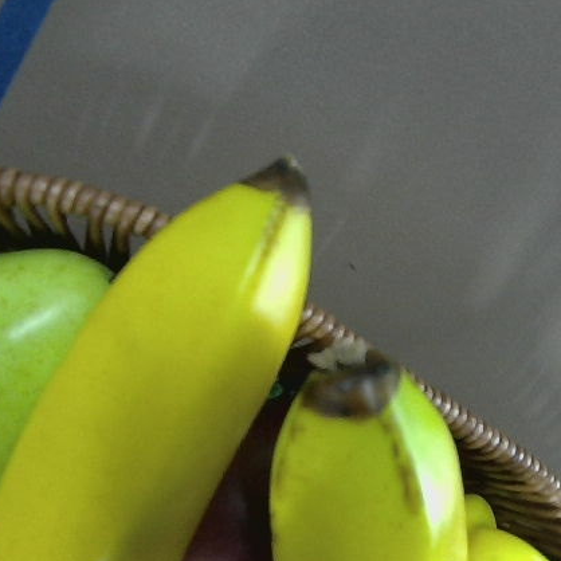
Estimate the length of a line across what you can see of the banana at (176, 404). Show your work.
Actual size ≈ 3.3 cm
Endpoints: (70, 351), (241, 437)
Size in the image = √((241 - 70)² + (437 - 351)²) = 191 px
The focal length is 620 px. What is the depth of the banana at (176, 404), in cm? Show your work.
Depth = focal length × actual size / size in the image = 620 × 3.3 / 191 = 10.7 cm
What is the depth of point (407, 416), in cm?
10.5
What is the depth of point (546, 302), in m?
0.21
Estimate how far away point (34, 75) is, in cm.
16.5
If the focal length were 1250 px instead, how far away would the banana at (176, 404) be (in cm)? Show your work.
Depth = focal length × actual size / size in the image = 1250 × 3.3 / 191 = 21.6 cm
